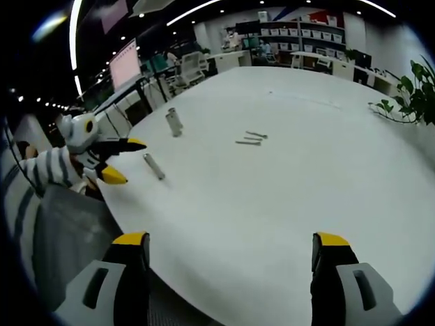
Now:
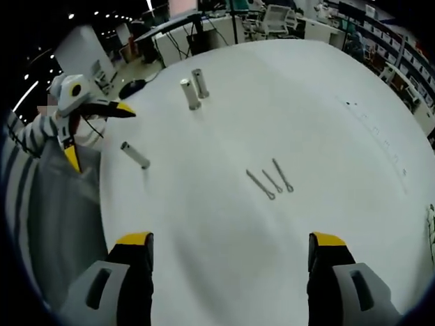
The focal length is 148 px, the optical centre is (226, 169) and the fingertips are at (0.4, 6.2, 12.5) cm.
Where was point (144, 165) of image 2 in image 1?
[161, 177]
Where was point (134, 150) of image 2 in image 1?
[154, 161]
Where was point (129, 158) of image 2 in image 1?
[146, 174]
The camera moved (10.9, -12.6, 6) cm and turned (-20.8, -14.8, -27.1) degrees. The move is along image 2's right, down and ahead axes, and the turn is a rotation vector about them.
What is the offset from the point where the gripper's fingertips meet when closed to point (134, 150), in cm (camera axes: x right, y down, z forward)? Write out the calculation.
Match in image 1: (154, 161)
Lens distortion: too large to triangulate
Depth ≈ 18.9 cm
Right of the camera ≈ -13.8 cm
Down from the camera ≈ -2.8 cm
From the fingertips = (right, down, depth) - fingertips = (-13.8, -2.8, 18.9) - (0.4, 6.2, 12.5) = (-14.2, -9.0, 6.4) cm
Would the fingertips close on that exact spot? no
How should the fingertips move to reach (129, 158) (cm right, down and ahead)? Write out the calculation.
Match in image 1: (146, 174)
Lens distortion: too large to triangulate
Depth ≈ 24.2 cm
Right of the camera ≈ -18.9 cm
Down from the camera ≈ -2.2 cm
From the fingertips = (right, down, depth) - fingertips = (-18.9, -2.2, 24.2) - (0.4, 6.2, 12.5) = (-19.3, -8.4, 11.7) cm
Would the fingertips close on that exact spot? no
